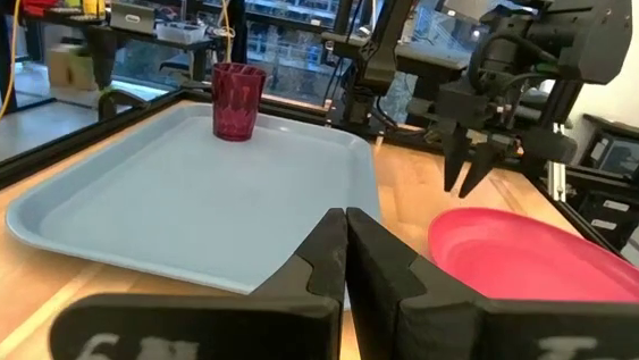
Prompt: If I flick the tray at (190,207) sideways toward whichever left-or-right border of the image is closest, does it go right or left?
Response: Left.

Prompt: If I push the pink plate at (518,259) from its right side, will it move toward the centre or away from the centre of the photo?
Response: Toward the centre.

